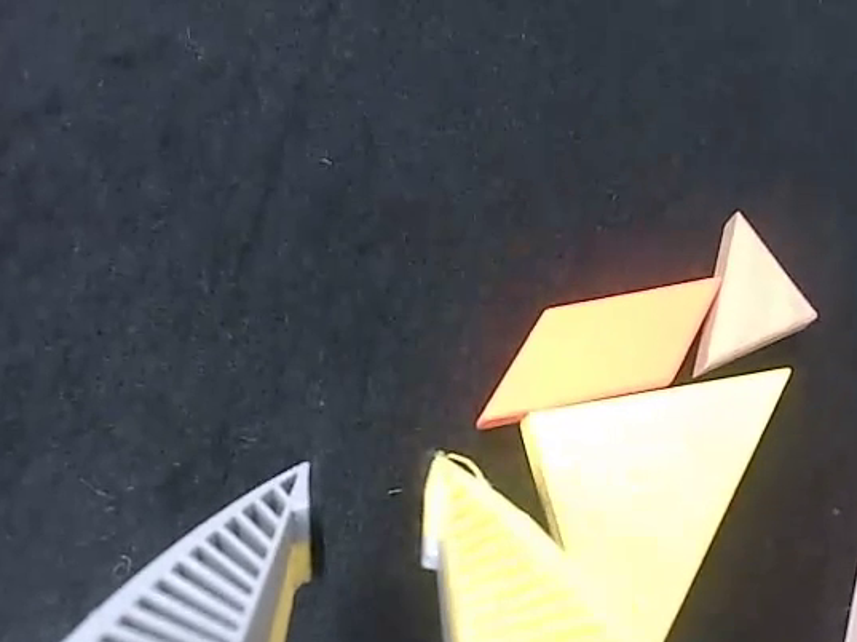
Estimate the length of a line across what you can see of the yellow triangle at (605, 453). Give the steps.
Real size ≈ 4.9 cm
Edge pixels: (528, 417), (724, 510)
Apparent size = sqrt((724 - 528)^2 + (510 - 417)^2) = 217 px
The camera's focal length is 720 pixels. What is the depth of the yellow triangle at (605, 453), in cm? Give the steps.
Distance = focal length * real size / apparent size = 720 * 4.9 / 217 = 16.3 cm
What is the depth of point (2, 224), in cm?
19.1
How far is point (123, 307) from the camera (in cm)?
18.4
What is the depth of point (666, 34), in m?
0.224
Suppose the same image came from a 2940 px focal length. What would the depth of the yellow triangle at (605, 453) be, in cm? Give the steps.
Distance = focal length * real size / apparent size = 2940 * 4.9 / 217 = 66.4 cm
